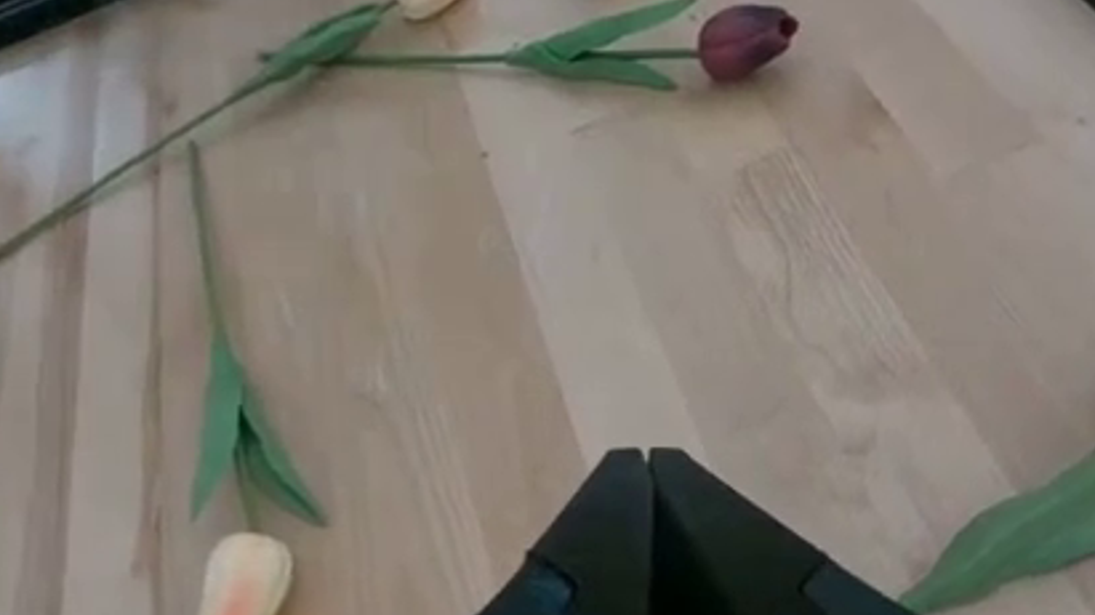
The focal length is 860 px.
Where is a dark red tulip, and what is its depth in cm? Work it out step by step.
Pixel: (749, 33)
Opposite edges: (702, 65), (781, 11)
Size in pixels = sqrt((781 - 702)**2 + (65 - 11)**2) = 96 px
True size ~ 4.4 cm
Depth = focal length * true size / size in pixels = 860 * 4.4 / 96 = 39.4 cm
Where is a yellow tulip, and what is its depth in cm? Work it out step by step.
Pixel: (251, 565)
Opposite edges: (204, 592), (280, 604)
Size in pixels = sqrt((280 - 204)**2 + (604 - 592)**2) = 77 px
True size ~ 2.8 cm
Depth = focal length * true size / size in pixels = 860 * 2.8 / 77 = 31.3 cm
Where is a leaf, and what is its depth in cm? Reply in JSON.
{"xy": [1008, 531], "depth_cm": 28.0}
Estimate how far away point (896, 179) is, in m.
0.383
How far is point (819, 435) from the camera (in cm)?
32.8
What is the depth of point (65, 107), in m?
0.579
